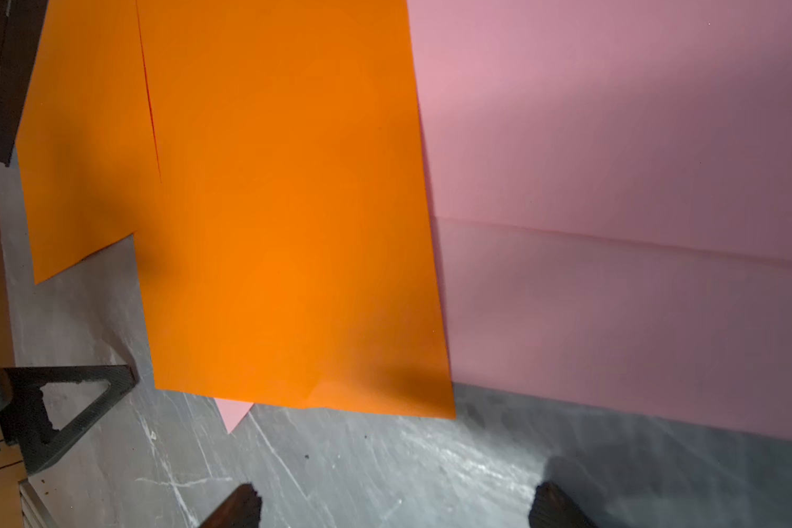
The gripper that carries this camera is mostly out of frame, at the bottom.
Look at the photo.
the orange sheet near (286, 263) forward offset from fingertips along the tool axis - 3.0 inches
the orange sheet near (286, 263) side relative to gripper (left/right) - left
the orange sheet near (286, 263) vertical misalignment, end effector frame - 1.4 inches up
